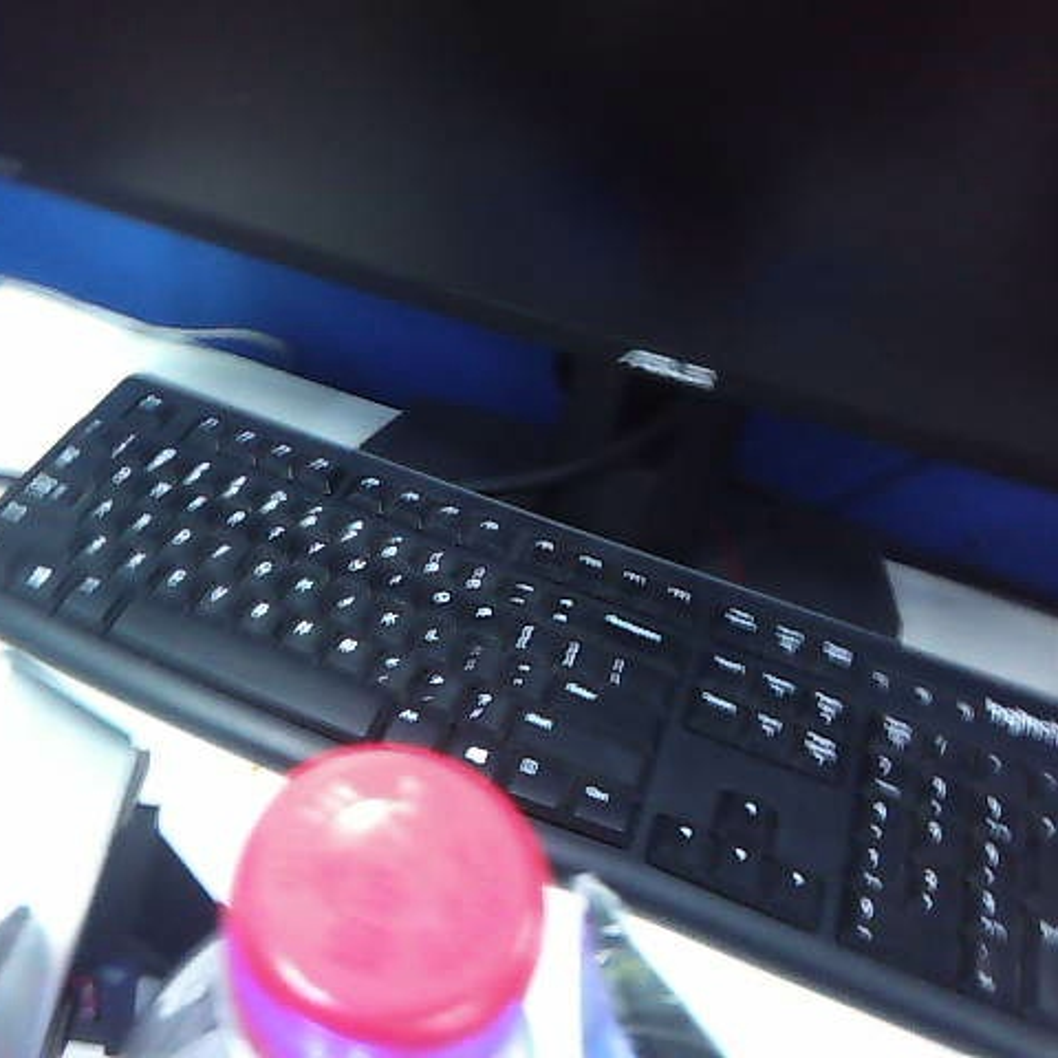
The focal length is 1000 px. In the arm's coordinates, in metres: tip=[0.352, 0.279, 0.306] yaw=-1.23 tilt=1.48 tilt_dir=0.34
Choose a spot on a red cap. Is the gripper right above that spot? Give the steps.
Red cap: at (386, 891)
Spot straight below the gripper: (311, 915)
Gap right in the image ≈ 0.007 m
Gap up in the image ≈ -0.002 m
Image right, in the arm's axes = (cos(yaw), sin(yaw)) = (cos(-1.23), sin(-1.23)) = (0.334, -0.942)
Image up, in the arm's axes = (-sin(yaw), cos(yaw)) = (0.942, 0.334)
Move = gap right × image right + gap up × image up = 0.007 × (0.334, -0.942) + (-0.002) × (0.942, 0.334) = (0.000, -0.007) m
New position = tip + move = (0.352, 0.279) + (0.000, -0.007) = (0.352, 0.272) m
Distance to move = √(0.000² + (-0.007)²) = 0.007 m
Lined up (within 0.02 m)? 0.007 < 0.02, so yes
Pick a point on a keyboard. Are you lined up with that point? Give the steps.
Keyboard: at (569, 662)
Spot straight below the gripper: (311, 915)
Gap right in the image ≈ 0.087 m
Gap up in the image ≈ 0.229 m
Image right, in the arm's axes = (cos(yaw), sin(yaw)) = (cos(-1.23), sin(-1.23)) = (0.334, -0.942)
Image up, in the arm's axes = (-sin(yaw), cos(yaw)) = (0.942, 0.334)
Move = gap right × image right + gap up × image up = 0.087 × (0.334, -0.942) + 0.229 × (0.942, 0.334) = (0.245, -0.005) m
New position = tip + move = (0.352, 0.279) + (0.245, -0.005) = (0.597, 0.274) m
Distance to move = √(0.245² + (-0.005)²) = 0.245 m
Lined up (within 0.02 m)? 0.245 ≥ 0.02, so no
